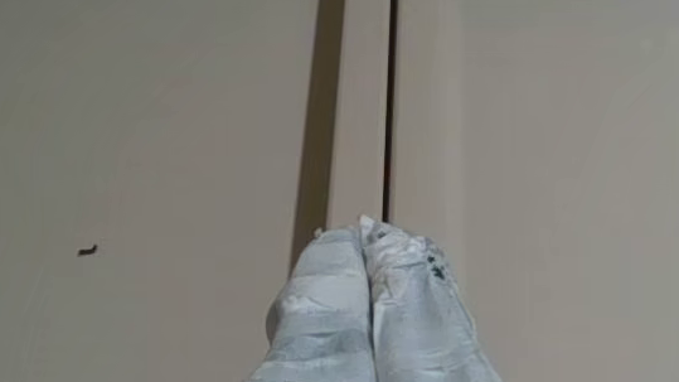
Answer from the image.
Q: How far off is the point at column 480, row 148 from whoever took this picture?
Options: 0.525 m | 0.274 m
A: 0.274 m
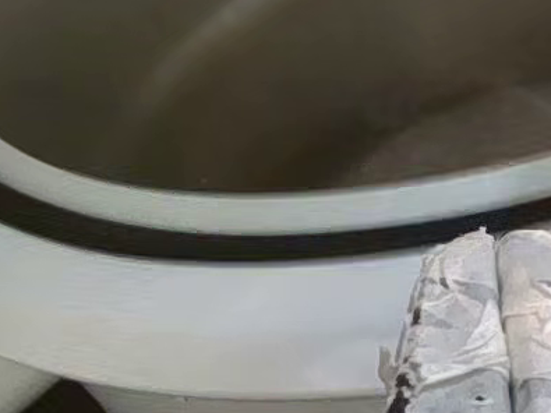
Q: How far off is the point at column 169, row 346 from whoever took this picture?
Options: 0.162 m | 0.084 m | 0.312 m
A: 0.162 m
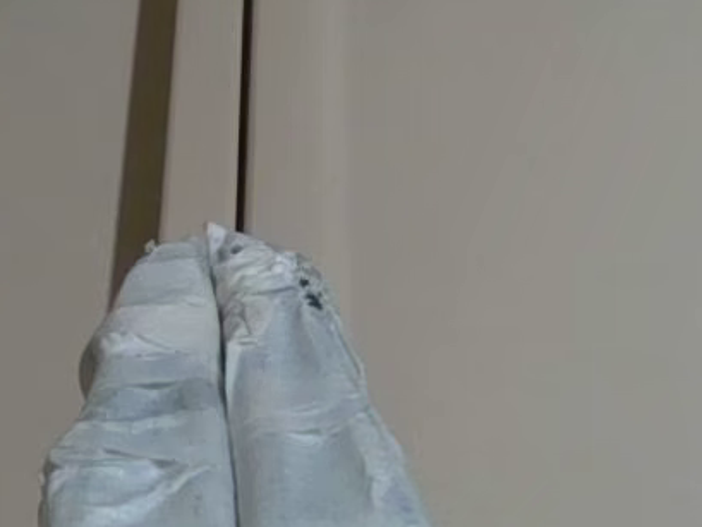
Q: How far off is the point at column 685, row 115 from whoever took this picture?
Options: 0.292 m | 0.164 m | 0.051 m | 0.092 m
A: 0.292 m
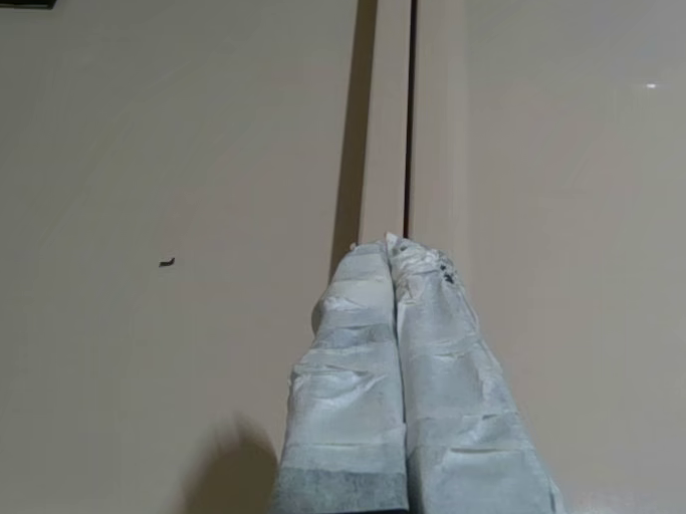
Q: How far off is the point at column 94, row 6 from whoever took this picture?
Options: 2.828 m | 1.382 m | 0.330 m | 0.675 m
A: 0.330 m
